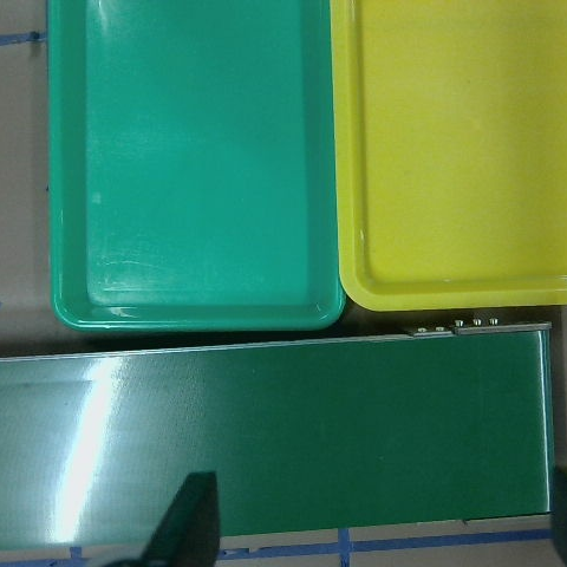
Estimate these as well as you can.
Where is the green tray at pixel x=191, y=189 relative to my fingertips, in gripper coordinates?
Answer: It's 14.8 centimetres left, 11.2 centimetres up and 34.8 centimetres forward in the gripper's frame.
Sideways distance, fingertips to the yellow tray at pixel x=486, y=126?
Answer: Approximately 12.2 centimetres right.
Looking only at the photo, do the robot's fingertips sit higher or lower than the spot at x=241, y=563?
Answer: The robot's fingertips are higher in the photo.
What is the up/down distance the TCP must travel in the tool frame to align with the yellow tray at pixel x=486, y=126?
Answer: Should be 17.1 centimetres up.
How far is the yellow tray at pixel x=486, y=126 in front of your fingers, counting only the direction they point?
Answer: It's 36.4 centimetres.
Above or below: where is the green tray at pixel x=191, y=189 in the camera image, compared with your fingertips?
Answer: In the camera image, the green tray at pixel x=191, y=189 is above the fingertips.
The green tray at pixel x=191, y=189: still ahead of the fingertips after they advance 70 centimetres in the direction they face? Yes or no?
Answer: No
